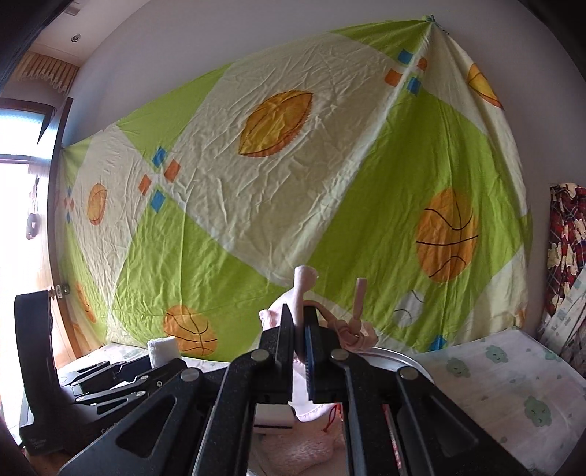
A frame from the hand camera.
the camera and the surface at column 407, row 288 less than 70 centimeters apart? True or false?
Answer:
true
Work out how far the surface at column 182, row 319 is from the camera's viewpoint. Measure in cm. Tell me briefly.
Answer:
It's 43.3 centimeters away.
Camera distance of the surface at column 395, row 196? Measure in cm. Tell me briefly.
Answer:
The surface at column 395, row 196 sits about 35.1 centimeters away.
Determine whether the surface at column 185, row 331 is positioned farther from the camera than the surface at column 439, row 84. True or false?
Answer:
true
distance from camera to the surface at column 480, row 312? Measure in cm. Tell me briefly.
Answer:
Roughly 32.7 centimeters from the viewpoint.
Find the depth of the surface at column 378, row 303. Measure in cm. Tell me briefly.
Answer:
About 38.1 centimeters from the camera.
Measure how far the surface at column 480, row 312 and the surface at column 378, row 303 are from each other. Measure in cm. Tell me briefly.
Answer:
That's roughly 23.0 centimeters.
